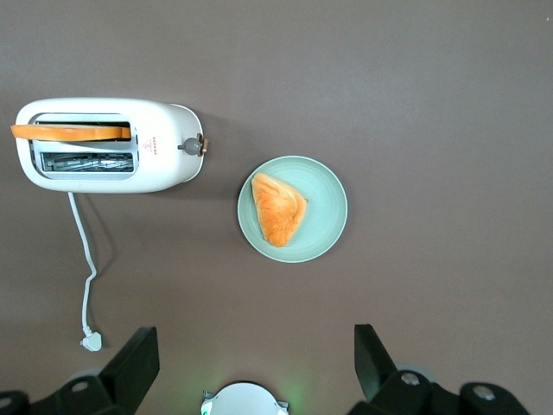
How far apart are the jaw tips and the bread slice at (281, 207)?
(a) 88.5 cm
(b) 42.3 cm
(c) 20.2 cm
b
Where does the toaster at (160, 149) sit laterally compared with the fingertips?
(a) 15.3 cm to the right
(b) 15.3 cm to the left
b
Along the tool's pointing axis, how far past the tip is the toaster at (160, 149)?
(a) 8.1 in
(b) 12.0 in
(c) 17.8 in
b
